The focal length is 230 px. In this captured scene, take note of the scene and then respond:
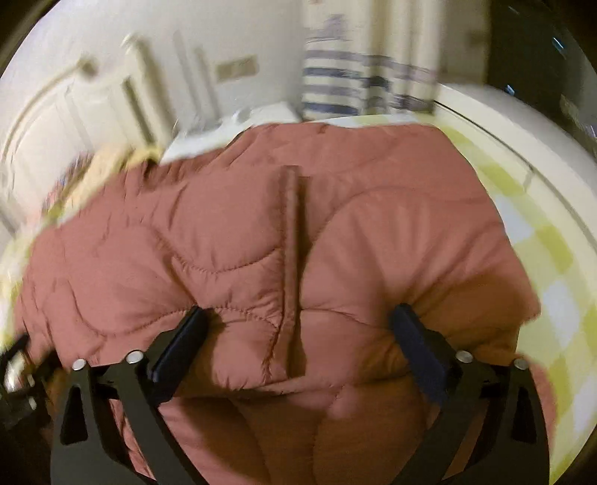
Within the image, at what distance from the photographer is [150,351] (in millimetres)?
68

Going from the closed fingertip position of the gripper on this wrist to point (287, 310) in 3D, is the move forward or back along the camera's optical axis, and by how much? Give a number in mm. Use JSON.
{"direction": "back", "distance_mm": 26}

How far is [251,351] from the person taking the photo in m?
0.091

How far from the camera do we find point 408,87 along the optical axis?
1.003ft

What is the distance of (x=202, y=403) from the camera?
87 millimetres

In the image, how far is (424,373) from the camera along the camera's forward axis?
0.220ft

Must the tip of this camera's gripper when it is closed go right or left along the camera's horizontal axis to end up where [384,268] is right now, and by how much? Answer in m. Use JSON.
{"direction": "right", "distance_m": 0.040}

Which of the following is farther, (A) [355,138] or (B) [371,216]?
(A) [355,138]

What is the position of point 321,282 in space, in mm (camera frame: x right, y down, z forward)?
(10, 17, 109)

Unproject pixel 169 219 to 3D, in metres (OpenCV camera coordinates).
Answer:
(-0.079, -0.017, 0.124)

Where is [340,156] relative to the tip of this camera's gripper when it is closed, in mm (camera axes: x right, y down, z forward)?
(27, -100, 23)

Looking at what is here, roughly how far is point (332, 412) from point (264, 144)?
239 mm

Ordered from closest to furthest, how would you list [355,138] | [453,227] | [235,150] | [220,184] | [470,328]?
[470,328] → [453,227] → [220,184] → [355,138] → [235,150]

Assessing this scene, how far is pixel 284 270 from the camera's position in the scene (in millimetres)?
110

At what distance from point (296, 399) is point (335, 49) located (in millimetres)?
771

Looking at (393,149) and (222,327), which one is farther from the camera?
(393,149)

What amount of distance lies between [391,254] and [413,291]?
0.072ft

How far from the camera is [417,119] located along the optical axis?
30.8cm

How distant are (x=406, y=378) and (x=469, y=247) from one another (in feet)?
0.250

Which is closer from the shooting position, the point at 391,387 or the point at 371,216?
the point at 391,387

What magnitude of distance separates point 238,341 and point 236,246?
4.6 centimetres

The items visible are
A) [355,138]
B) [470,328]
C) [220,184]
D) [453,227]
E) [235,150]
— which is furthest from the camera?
[235,150]

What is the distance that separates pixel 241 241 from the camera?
11.2 cm

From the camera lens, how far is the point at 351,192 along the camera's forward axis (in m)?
0.133

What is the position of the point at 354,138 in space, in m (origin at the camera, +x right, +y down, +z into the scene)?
(0.042, -0.084, 0.163)

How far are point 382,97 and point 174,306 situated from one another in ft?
2.024

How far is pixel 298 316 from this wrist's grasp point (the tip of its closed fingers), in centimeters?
2.4
